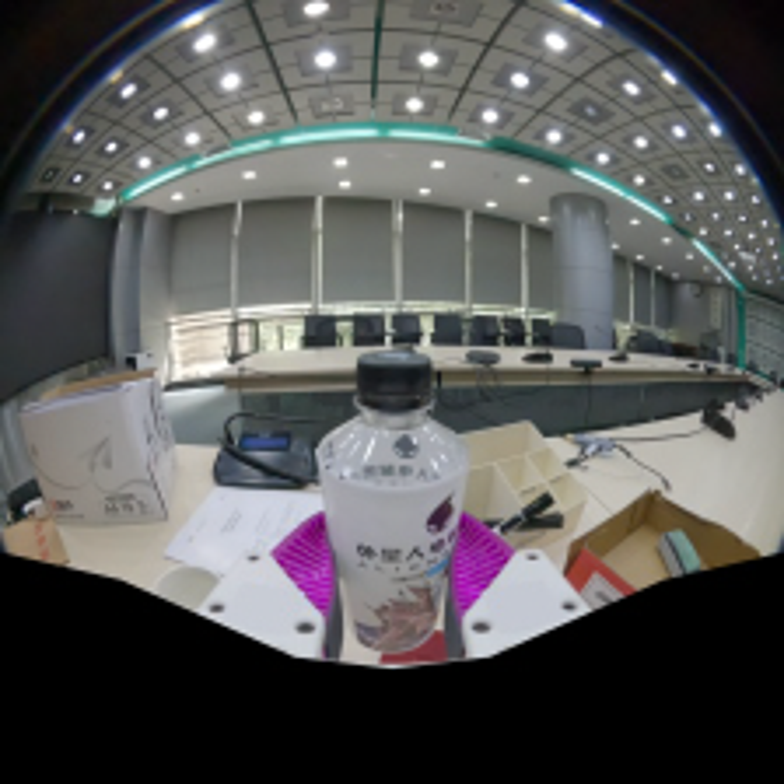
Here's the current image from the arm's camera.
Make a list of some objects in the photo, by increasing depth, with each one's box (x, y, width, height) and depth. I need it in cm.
1. white paper cup: [154, 567, 66, 42]; 19.1 cm
2. white paper sheet: [164, 486, 158, 92]; 38.5 cm
3. beige organizer tray: [462, 424, 126, 126]; 41.3 cm
4. black office chair: [550, 322, 34, 28]; 312.1 cm
5. black office chair: [301, 315, 39, 31]; 440.3 cm
6. black office chair: [354, 315, 31, 31]; 467.5 cm
7. black office chair: [392, 315, 32, 31]; 489.6 cm
8. black office chair: [430, 315, 32, 31]; 510.3 cm
9. black office chair: [469, 315, 31, 31]; 544.7 cm
10. black office chair: [500, 318, 25, 28]; 558.6 cm
11. black office chair: [532, 318, 21, 28]; 572.4 cm

